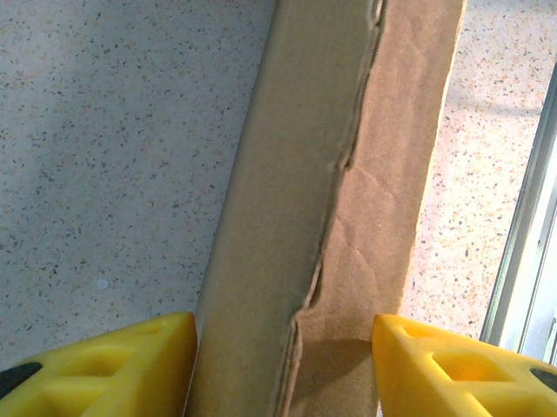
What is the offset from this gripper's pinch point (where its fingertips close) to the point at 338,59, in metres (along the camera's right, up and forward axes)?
(0.016, 0.078, 0.006)

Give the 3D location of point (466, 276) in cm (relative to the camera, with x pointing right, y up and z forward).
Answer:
(14.9, -5.4, 26.6)

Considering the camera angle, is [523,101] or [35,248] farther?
[523,101]

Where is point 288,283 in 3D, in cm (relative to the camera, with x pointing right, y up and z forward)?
(0.2, -1.9, 8.4)

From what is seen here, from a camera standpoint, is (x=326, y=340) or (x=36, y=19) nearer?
(x=326, y=340)

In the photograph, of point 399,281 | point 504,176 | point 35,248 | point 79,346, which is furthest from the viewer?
point 504,176

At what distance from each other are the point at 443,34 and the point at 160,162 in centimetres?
19.6

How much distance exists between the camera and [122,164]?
23.9 centimetres

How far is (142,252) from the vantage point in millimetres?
237

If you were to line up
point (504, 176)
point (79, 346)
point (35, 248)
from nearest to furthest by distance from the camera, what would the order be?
point (79, 346) < point (35, 248) < point (504, 176)

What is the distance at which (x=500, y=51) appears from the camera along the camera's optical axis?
28.5cm

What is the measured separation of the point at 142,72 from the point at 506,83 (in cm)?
29.5

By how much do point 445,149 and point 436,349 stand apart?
0.239 metres

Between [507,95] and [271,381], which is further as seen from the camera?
[507,95]

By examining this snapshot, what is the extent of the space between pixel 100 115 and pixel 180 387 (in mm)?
219

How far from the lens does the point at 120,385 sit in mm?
58

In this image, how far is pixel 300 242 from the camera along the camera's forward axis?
8.6cm

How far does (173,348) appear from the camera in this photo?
3.01 inches

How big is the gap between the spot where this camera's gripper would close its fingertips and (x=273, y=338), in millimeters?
15

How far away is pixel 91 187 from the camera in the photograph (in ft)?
0.773

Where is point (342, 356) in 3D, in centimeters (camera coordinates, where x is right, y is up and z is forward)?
(1.6, -3.7, 8.5)

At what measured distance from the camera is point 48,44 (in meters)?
0.239

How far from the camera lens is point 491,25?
286 millimetres

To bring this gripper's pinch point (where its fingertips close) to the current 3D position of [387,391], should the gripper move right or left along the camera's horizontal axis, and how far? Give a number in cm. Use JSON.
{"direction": "right", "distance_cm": 2.4}

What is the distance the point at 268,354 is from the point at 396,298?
1.52 inches

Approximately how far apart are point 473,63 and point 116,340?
32.4 cm

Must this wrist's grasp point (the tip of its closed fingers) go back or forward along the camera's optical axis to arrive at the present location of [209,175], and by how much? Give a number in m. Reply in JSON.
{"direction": "forward", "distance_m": 0.154}
